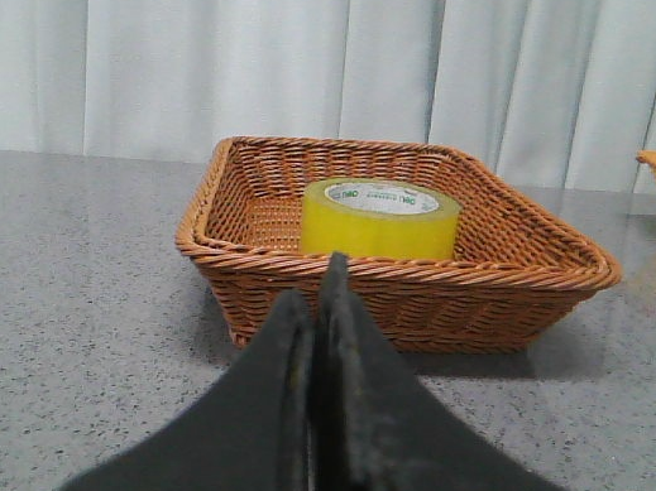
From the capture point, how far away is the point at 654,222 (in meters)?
0.69

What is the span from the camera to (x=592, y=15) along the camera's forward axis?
75.8 centimetres

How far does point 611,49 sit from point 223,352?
65.4 cm

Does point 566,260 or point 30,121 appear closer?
point 566,260

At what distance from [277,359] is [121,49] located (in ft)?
2.36

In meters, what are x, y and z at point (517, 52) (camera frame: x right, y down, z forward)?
(0.235, -0.240, 0.757)

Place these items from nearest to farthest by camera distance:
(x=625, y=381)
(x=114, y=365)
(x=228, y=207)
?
(x=114, y=365) → (x=625, y=381) → (x=228, y=207)

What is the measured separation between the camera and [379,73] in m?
0.75

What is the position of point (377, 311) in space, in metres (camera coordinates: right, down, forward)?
(0.026, 0.034, 0.327)

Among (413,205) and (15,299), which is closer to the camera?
(15,299)

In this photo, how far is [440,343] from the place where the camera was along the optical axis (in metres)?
0.35

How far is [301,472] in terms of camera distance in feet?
0.26

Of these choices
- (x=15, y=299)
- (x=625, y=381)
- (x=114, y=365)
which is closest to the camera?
(x=114, y=365)

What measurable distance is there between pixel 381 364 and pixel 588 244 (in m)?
0.32

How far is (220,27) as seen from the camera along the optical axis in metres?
0.72

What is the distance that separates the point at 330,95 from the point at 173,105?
194 mm

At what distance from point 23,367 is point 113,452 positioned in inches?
3.40

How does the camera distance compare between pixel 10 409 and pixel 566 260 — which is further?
pixel 566 260

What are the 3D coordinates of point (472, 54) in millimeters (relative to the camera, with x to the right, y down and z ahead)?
(176, -233, 744)

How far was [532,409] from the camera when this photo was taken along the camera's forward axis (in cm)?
32.1

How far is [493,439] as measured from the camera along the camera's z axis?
0.29 m

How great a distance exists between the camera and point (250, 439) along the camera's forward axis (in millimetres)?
70

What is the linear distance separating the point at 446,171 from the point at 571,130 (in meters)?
0.30
